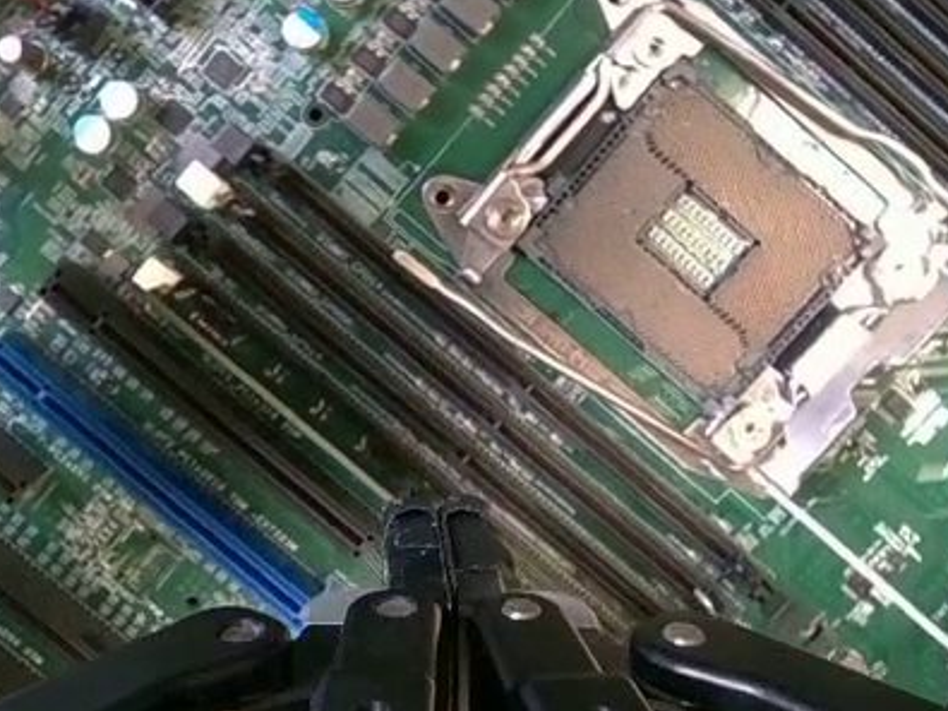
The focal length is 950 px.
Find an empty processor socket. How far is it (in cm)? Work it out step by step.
Location: (702, 246)
Edges: (594, 150), (798, 329)
Span in pixels = √((798 - 594)² + (329 - 150)²) = 271 px
True span ≈ 5.9 cm
Distance = focal length × true span / span in pixels = 950 × 5.9 / 271 = 20.7 cm
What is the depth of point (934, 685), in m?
0.209
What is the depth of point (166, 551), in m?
0.215
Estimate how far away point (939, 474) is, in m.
0.206
